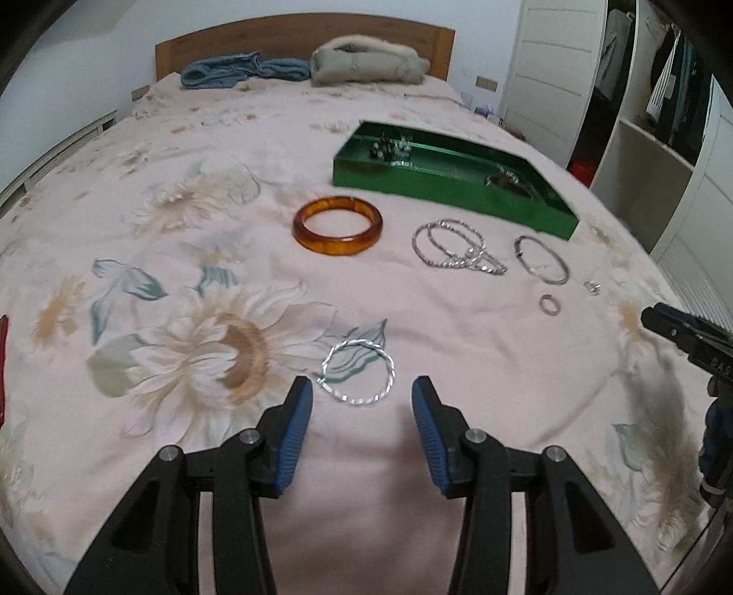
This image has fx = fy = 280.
Query: What's the depth to pixel 177,244?
A: 4 in
B: 8 in
Result: B
Query: distance camera pixel 410,543
A: 4 in
B: 2 in
C: 1 in
D: 8 in
Result: A
Query: Please tell me the depth of pixel 192,205 as seen from the camera.
A: 9 in
B: 6 in
Result: A
Query: Does pixel 452,392 or pixel 171,245 sit farther from the camera?
A: pixel 171,245
B: pixel 452,392
Result: A
Query: Does pixel 481,275 appear deeper in the image than pixel 354,394?
A: Yes
B: No
Result: A
